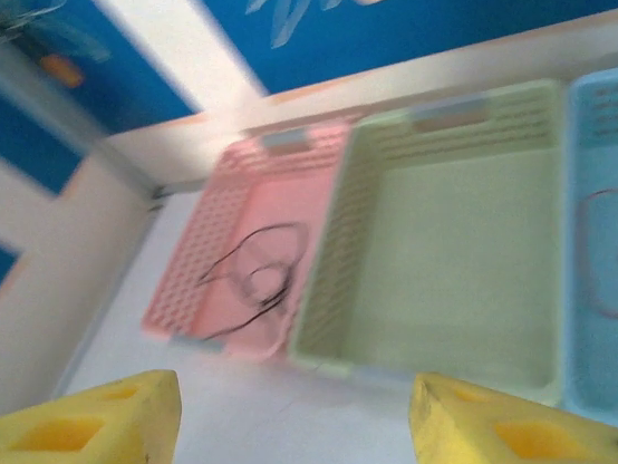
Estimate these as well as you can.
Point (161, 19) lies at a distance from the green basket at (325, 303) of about 379 millimeters.
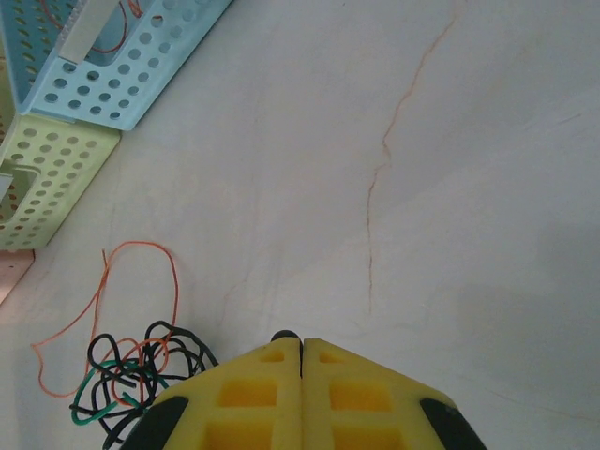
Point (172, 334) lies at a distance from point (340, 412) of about 216 millimeters.
